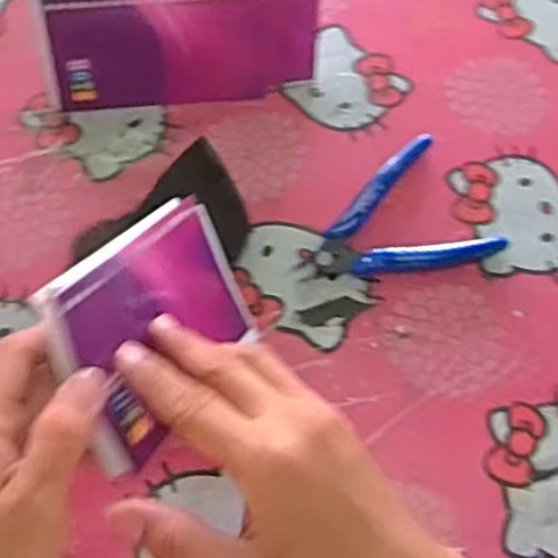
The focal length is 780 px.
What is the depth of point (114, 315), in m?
0.359
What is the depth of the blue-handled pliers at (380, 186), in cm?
46.2
